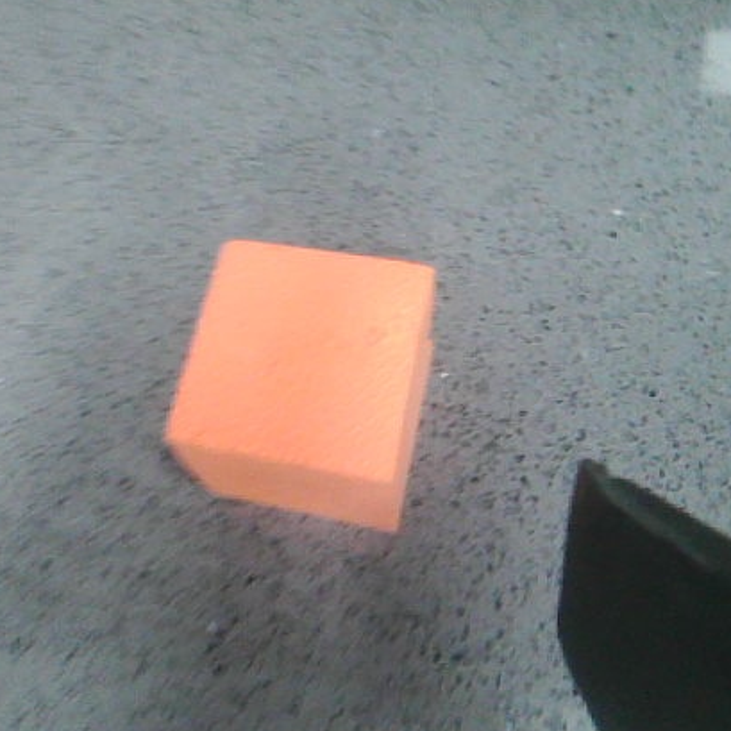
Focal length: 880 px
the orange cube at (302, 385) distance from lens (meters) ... 0.220
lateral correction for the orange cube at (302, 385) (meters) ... right: 0.015
